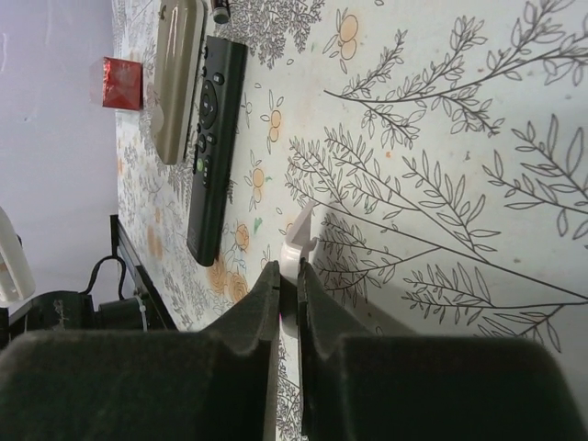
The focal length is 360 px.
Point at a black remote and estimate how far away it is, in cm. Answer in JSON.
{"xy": [223, 71], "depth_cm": 20.6}
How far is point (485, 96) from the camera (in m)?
0.10
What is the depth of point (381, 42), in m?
0.13
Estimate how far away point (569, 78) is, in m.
0.08
